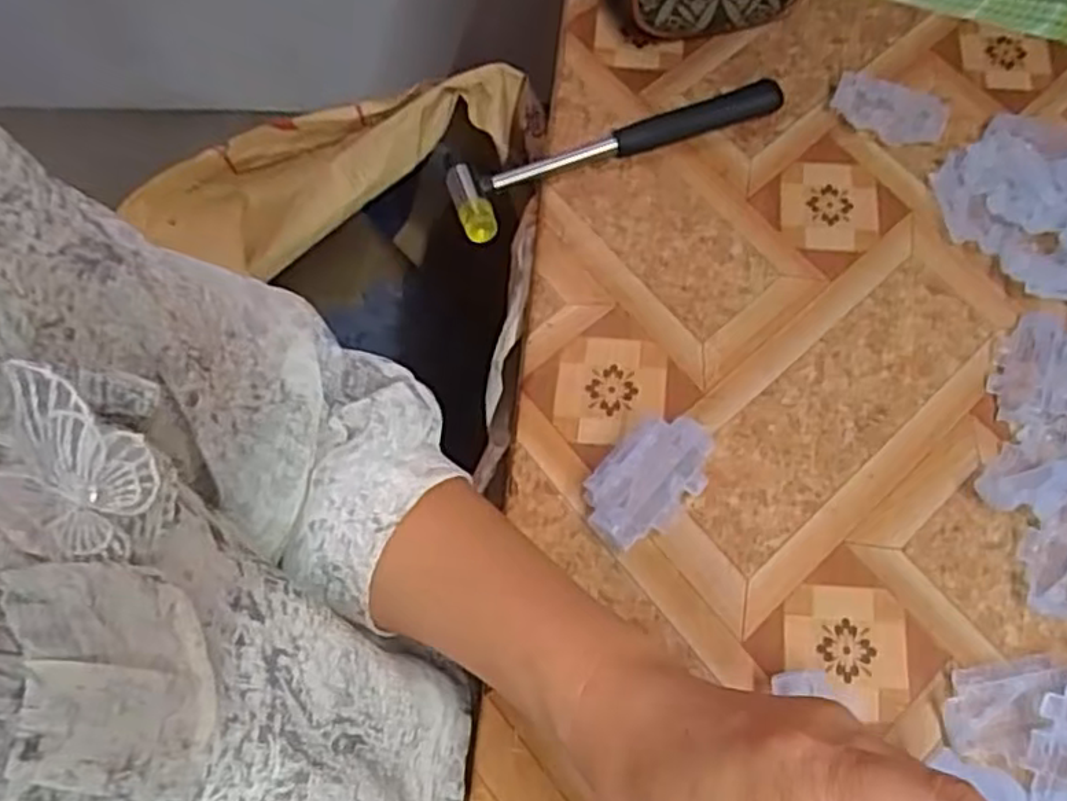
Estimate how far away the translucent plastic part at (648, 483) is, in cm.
40.6
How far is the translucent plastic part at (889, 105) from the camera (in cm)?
51.8
